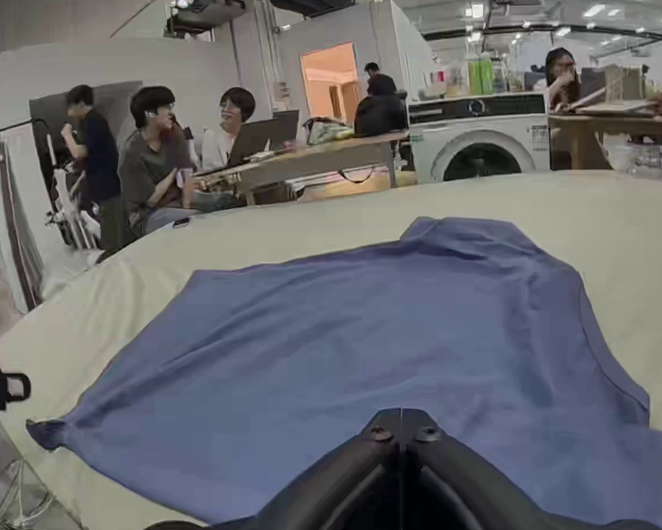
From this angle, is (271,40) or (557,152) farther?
(271,40)

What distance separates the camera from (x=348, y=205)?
1.023 metres

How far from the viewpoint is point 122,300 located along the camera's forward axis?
0.691 meters

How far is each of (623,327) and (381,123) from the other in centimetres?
122.4

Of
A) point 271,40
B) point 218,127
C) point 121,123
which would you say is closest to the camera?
point 218,127

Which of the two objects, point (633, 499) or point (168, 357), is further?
point (168, 357)

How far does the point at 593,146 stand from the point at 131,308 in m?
1.678

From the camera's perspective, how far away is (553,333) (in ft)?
0.907

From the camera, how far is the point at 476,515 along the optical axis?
2.25 inches

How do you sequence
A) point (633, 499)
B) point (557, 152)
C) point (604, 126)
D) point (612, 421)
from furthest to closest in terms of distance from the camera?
1. point (557, 152)
2. point (604, 126)
3. point (612, 421)
4. point (633, 499)

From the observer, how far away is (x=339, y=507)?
0.222 feet

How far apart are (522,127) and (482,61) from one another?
31.9 cm

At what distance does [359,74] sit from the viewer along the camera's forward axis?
222.16 inches

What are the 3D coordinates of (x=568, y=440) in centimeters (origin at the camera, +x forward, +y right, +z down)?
(17.6, 16.6, 13.1)

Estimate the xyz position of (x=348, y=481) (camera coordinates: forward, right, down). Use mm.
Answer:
(74, 2, 55)

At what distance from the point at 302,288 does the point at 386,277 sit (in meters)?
0.129

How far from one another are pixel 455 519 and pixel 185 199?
6.498 feet

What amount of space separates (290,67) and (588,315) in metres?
6.961

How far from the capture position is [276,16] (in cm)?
546.3

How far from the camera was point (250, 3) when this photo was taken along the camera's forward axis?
491.0cm

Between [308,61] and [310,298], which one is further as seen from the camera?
[308,61]

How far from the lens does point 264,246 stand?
790 mm

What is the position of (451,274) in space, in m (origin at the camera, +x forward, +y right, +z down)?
(0.428, 0.162, 0.014)
